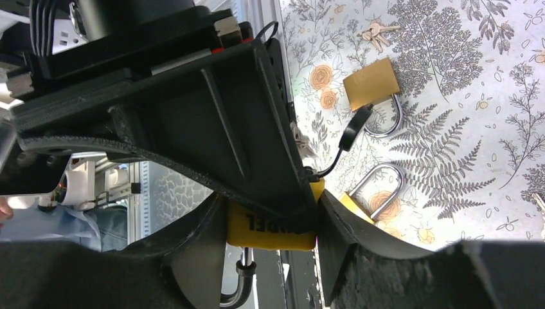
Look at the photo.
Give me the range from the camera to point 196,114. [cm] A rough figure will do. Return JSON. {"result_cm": 11}
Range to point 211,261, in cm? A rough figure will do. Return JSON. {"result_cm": 10}
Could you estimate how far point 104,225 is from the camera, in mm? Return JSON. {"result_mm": 860}
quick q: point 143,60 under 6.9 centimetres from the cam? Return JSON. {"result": false}
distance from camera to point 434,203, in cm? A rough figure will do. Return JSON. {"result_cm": 32}
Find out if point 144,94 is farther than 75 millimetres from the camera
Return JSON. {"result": true}
